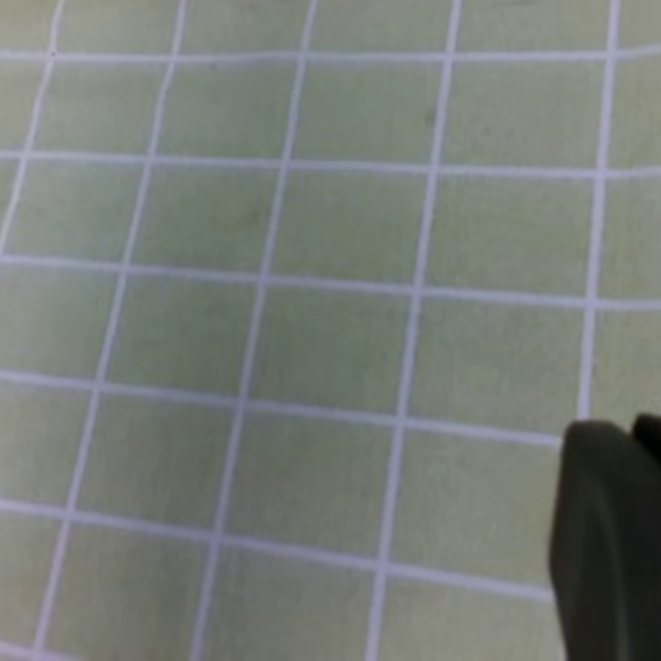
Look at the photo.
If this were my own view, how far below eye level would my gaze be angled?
69°

